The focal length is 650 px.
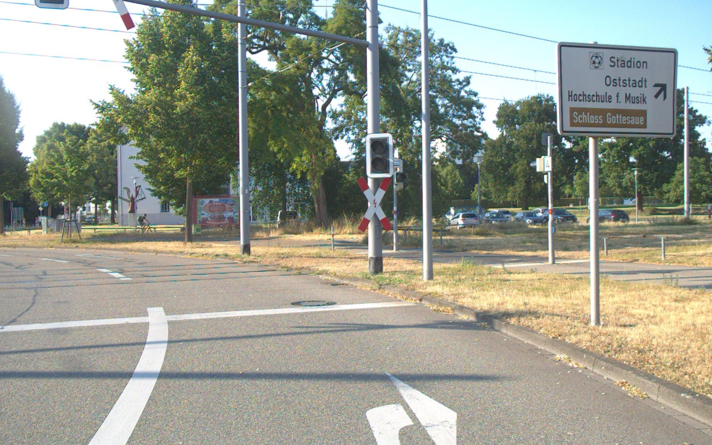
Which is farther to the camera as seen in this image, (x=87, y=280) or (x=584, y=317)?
(x=87, y=280)

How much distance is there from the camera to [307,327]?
8840mm

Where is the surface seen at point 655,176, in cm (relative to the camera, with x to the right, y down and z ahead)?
(3493, -513, 7606)

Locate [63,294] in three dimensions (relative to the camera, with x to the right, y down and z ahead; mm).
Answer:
(-5722, 1354, 12750)

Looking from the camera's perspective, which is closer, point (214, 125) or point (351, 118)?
point (214, 125)

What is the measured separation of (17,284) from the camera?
15.0 m

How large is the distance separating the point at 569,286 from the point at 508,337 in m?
4.41

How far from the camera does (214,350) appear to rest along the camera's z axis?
23.9 feet

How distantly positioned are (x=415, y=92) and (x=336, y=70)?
12850 mm

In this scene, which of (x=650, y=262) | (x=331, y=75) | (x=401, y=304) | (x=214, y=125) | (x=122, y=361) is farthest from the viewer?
(x=331, y=75)

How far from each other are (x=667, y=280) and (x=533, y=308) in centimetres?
508

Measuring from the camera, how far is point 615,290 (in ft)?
37.5

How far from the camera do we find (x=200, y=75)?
26.4 m

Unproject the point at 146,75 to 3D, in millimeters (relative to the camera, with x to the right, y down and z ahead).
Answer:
(-8797, -5892, 27191)

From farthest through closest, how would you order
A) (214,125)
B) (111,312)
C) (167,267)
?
(214,125) → (167,267) → (111,312)

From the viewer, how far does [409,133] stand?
41.1 meters

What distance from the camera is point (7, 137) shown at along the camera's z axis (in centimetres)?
4011

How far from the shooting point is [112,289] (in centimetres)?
1367

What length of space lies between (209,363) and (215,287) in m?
7.28

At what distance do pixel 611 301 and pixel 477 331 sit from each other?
3.06m

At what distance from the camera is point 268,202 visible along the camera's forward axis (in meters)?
44.0

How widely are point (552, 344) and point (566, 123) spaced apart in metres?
2.64

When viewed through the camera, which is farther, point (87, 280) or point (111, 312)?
point (87, 280)
